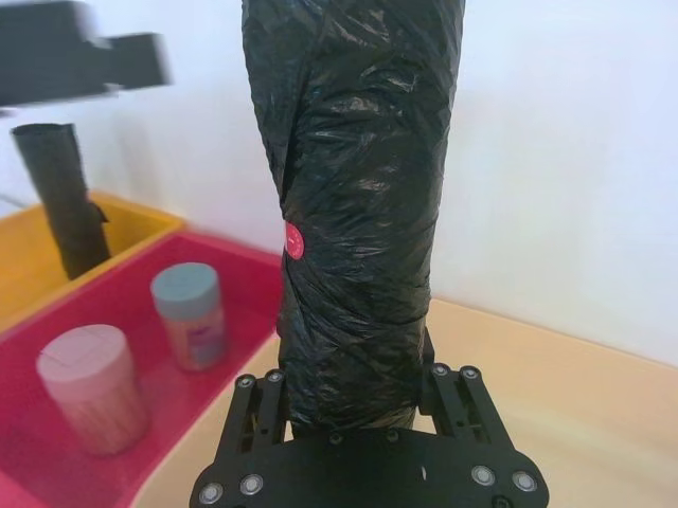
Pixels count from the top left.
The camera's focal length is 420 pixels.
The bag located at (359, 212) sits 95 mm from the camera.
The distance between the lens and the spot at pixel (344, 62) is 80 mm.
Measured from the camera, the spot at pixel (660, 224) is 238 mm away.
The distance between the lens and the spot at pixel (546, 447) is 296 mm.
